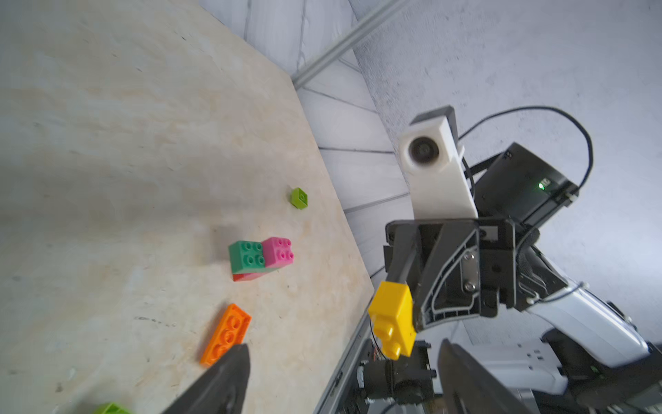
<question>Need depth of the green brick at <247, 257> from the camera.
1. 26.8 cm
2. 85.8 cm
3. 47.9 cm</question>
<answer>1</answer>
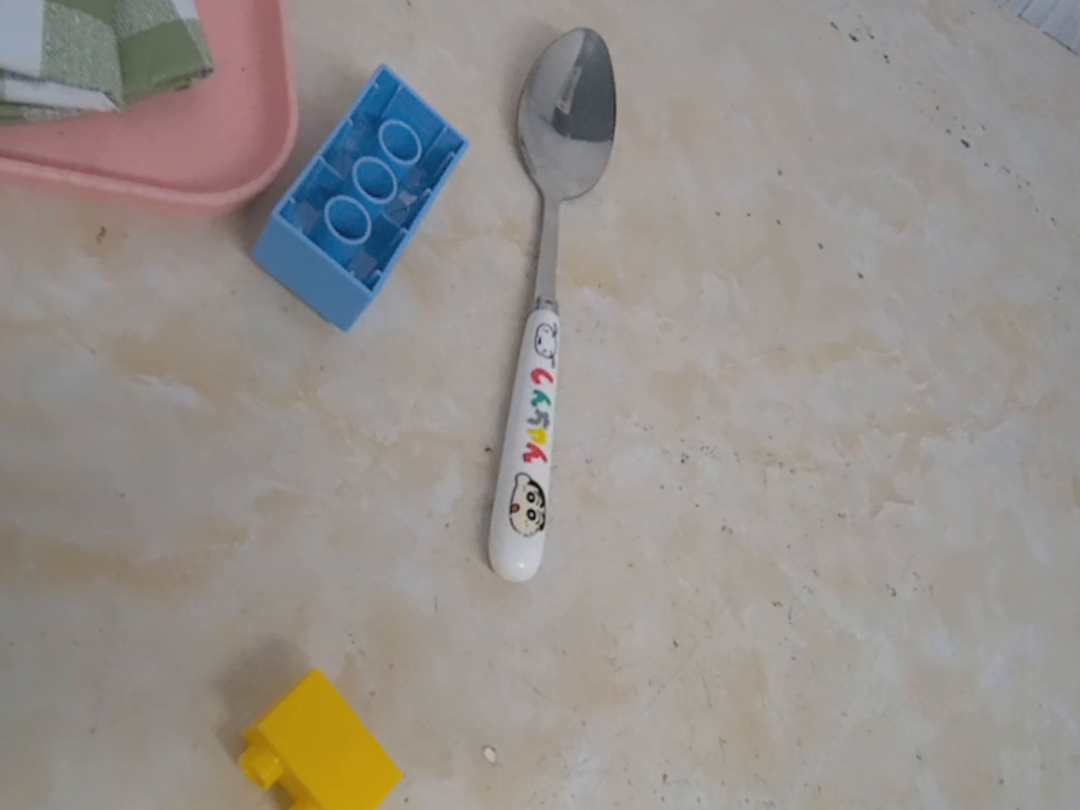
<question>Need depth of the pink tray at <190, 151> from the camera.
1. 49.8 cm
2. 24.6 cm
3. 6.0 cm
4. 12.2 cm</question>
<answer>2</answer>
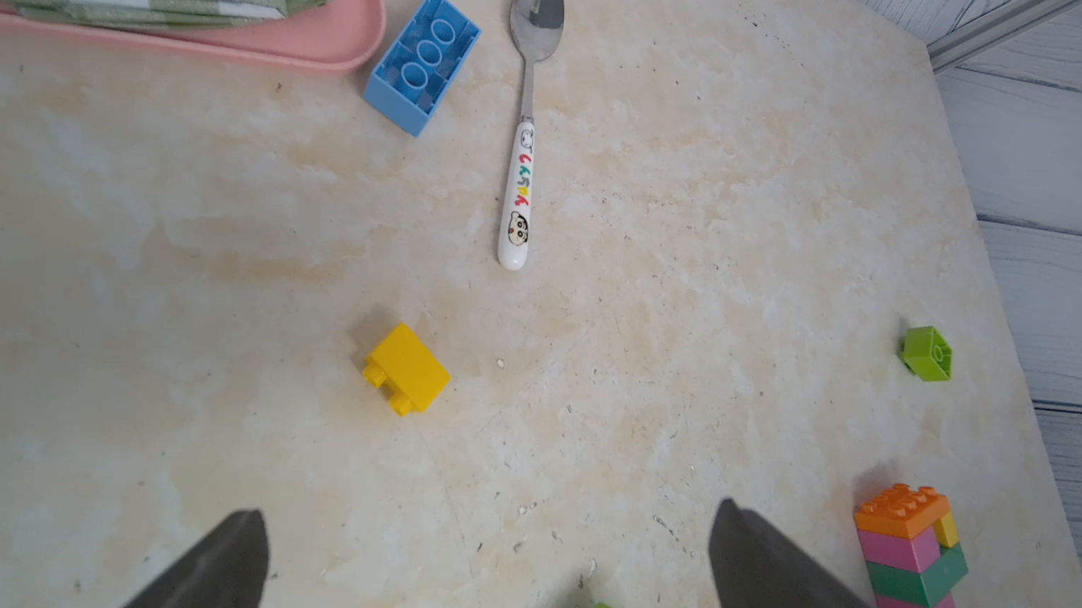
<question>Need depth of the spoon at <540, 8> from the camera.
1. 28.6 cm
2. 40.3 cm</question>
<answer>1</answer>
